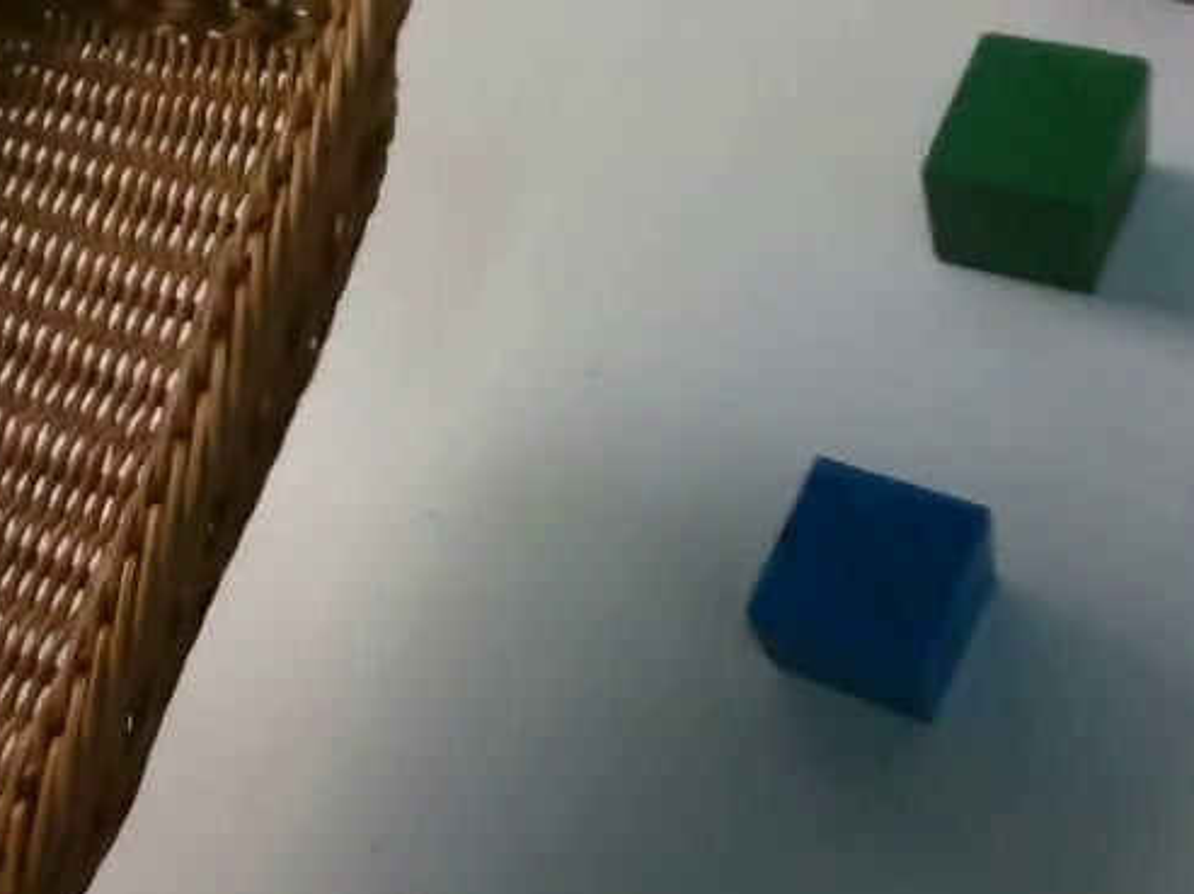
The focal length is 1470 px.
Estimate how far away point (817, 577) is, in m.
0.402
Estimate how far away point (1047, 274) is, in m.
0.459
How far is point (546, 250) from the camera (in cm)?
53.3
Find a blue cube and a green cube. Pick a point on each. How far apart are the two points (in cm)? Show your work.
Blue cube: at (873, 585), depth ~ 39.6 cm
Green cube: at (1040, 156), depth ~ 42.6 cm
Difference across the image ~ 13.5 cm
Depth difference = 42.6 - 39.6 = 3.0 cm
Straight-line distance = sqrt(difference across the image**2 + depth difference**2) = sqrt(13.5**2 + 3.0**2) = 13.8 cm
